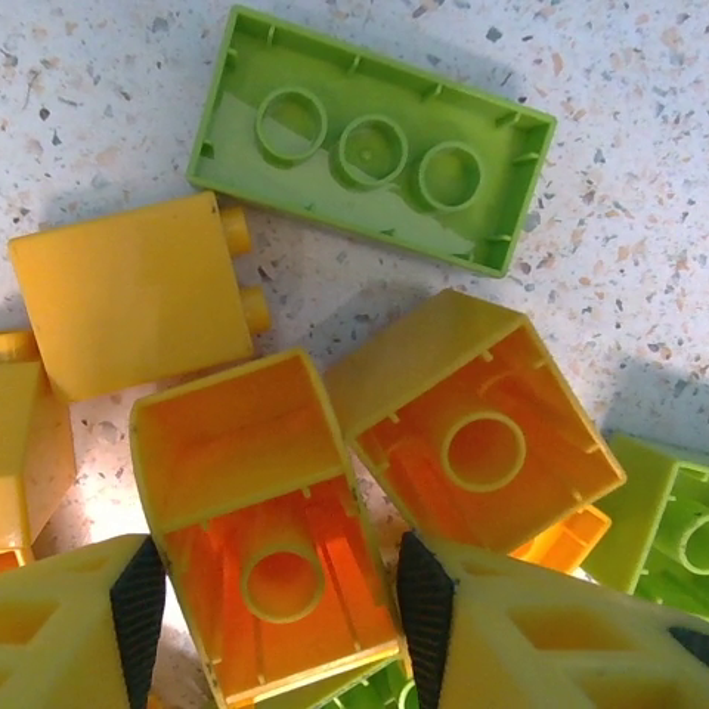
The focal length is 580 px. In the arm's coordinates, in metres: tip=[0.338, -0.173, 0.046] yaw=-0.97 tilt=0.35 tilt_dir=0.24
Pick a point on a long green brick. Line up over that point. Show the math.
Long green brick: pixel (371, 141)
Where the gripper would land: (282, 564)
Error right in the image ≈ 0.021 m
Error up in the image ≈ 0.072 m
Image right, in the arm's axes = (cos(yaw), sin(yaw)) = (cos(-0.97), sin(-0.97)) = (0.565, -0.825)
Image up, in the arm's axes = (-sin(yaw), cos(yaw)) = (0.825, 0.565)
Move = error right × image right + error up × image up = 0.021 × (0.565, -0.825) + 0.072 × (0.825, 0.565) = (0.071, 0.023) m
New position = tip + move = (0.338, -0.173) + (0.071, 0.023) = (0.409, -0.150) m
Length of the move = √(0.071² + 0.023²) = 0.075 m
Lined up before the move (within 0.02 m)? 0.075 ≥ 0.02, so no
